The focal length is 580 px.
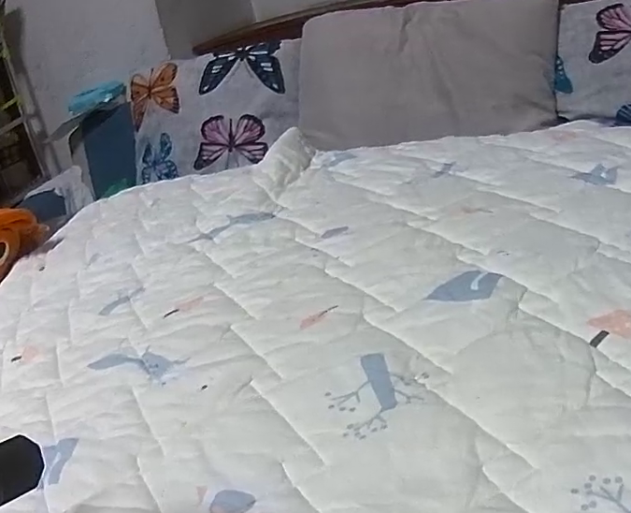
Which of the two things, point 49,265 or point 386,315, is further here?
point 49,265

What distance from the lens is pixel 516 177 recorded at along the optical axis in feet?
1.580

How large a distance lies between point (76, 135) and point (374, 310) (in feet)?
5.725

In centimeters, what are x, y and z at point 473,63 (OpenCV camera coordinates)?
(29.8, -40.5, 111.2)

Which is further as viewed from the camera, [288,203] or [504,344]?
[288,203]

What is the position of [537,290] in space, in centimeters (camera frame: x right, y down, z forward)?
(13.2, 1.9, 32.6)

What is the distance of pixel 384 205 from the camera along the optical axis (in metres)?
0.493

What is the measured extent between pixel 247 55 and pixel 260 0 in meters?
0.922

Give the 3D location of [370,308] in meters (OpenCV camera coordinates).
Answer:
(0.034, 0.032, 0.358)

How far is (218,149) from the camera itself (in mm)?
1386

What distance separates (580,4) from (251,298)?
994 mm

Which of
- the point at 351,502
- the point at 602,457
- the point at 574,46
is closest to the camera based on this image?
the point at 602,457

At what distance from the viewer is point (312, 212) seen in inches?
20.72

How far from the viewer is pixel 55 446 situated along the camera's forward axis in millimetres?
343

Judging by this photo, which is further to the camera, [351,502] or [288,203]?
[288,203]

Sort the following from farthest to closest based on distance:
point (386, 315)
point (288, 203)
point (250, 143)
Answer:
point (250, 143) > point (288, 203) > point (386, 315)

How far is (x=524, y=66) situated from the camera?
107.7 cm

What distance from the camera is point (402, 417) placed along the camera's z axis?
0.878 feet

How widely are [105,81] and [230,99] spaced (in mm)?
718

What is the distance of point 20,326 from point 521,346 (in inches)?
19.53

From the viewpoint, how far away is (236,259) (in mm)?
484

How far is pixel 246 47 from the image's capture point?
1343 millimetres

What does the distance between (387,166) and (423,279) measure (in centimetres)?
23.2
